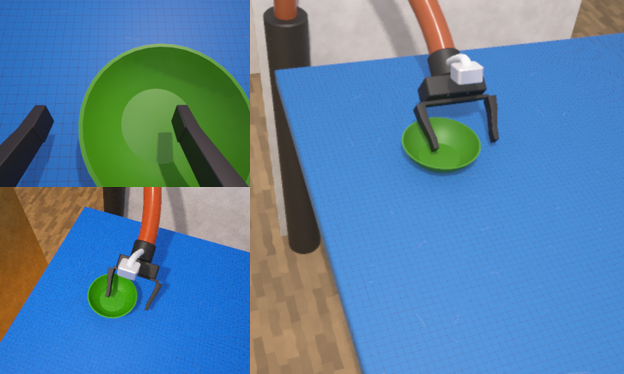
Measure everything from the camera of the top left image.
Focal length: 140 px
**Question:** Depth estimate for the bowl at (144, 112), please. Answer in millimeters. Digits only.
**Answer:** 136

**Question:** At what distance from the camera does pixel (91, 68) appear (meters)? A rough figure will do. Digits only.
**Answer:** 0.15

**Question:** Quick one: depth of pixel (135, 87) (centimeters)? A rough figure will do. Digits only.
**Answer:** 14

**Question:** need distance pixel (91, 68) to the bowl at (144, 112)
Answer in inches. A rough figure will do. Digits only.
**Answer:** 3

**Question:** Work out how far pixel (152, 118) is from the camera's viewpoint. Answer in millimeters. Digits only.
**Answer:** 134

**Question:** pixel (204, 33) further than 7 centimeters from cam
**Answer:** Yes

